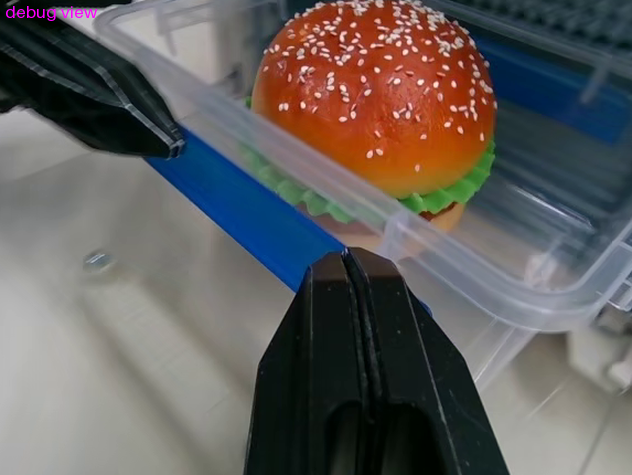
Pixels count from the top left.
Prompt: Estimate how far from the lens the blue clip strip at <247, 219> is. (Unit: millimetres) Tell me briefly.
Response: Estimated at 137 millimeters.

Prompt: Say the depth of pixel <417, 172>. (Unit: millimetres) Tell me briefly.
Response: The depth is 158 millimeters.

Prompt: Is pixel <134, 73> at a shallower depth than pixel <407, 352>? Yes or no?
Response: No.

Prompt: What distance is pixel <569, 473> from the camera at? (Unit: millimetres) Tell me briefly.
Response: About 148 millimeters.

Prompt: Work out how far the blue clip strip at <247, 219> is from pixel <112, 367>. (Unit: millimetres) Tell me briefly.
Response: It comes to 91 millimeters.

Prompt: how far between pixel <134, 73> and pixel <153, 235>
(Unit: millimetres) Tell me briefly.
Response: The distance is about 115 millimeters.

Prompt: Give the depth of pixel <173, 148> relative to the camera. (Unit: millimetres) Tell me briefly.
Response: It's about 124 millimeters away.

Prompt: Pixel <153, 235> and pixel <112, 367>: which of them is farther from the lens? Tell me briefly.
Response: Pixel <153, 235> is farther.

